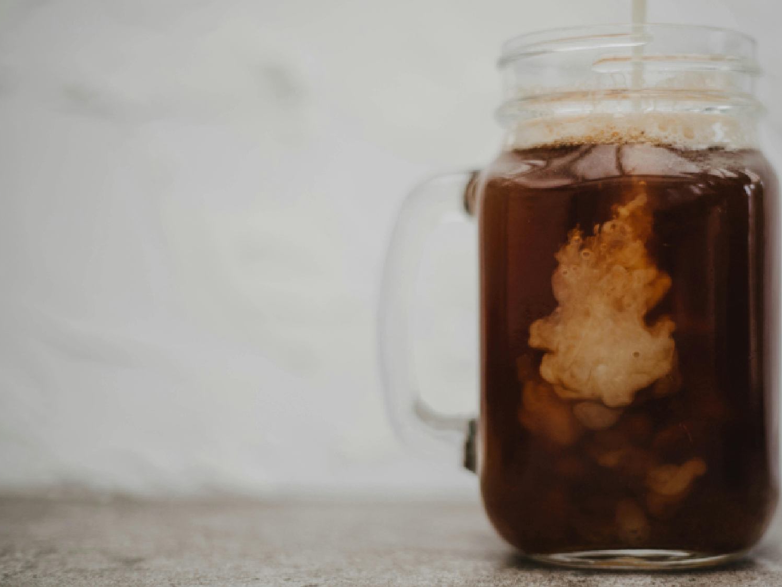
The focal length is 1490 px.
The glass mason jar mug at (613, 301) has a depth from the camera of 0.365 metres.
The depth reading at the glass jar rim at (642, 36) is 0.379 metres.
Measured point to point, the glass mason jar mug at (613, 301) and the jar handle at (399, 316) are 0.079 metres apart.
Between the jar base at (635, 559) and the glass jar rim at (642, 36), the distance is 0.131 metres.
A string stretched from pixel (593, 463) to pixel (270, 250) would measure 0.190 metres.
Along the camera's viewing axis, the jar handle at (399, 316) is 0.419 metres out.
